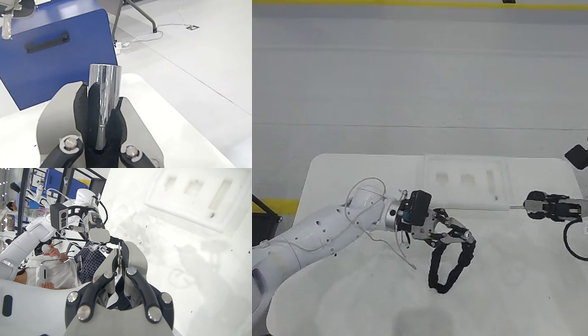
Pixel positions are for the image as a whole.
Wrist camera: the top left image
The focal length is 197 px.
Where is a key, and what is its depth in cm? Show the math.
Pixel: (7, 28)
Edges: (6, 39), (7, 14)
Apparent size = sqrt((7 - 6)^2 + (39 - 14)^2) = 25 px
True size ≈ 2.4 cm
Distance = focal length * true size / apparent size = 197 * 2.4 / 25 = 18.9 cm
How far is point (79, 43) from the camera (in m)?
0.639
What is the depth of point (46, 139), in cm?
9.2
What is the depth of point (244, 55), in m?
1.709
